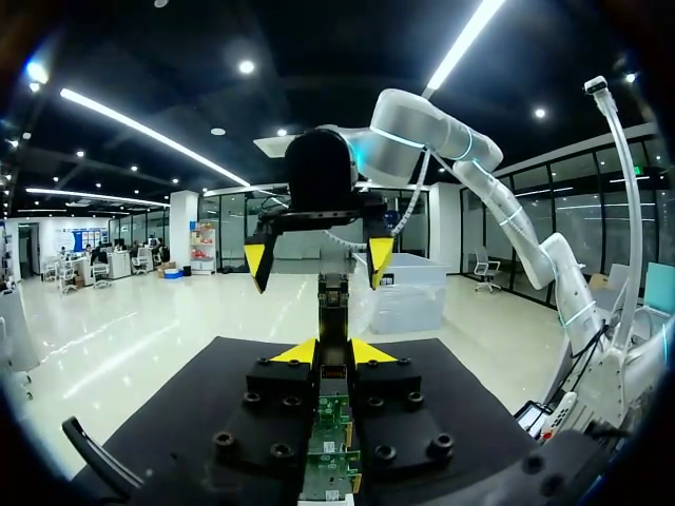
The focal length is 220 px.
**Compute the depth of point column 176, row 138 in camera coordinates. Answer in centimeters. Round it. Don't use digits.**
Two hundred forty-nine centimetres.

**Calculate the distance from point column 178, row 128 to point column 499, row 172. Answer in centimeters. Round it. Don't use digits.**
Five hundred ninety-five centimetres.

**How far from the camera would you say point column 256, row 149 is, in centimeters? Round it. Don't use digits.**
Three hundred fifty-three centimetres.

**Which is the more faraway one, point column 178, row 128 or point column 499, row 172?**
Point column 499, row 172.

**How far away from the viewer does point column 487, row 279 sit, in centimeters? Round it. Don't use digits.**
Four hundred fifty-one centimetres.

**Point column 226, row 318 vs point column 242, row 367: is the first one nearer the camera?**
No.

